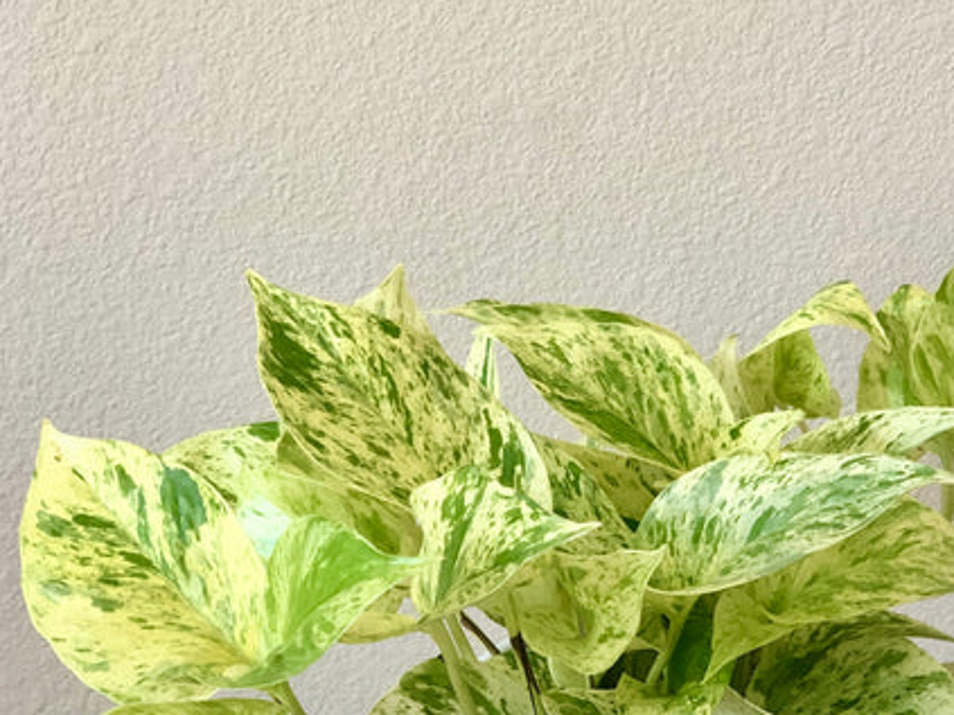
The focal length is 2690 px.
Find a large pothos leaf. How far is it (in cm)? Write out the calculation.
Position in the image: (179, 578)
Edge pixels: (21, 533), (346, 623)
Span in the image = √((346 − 21)² + (623 − 533)²) = 337 px
True span ≈ 10.8 cm
Depth = focal length × true span / span in the image = 2690 × 10.8 / 337 = 86.2 cm
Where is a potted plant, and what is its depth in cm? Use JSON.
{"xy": [598, 641], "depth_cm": 87.3}
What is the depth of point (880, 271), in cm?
119.1
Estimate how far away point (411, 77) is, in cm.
114.3
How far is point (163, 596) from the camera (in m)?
0.874
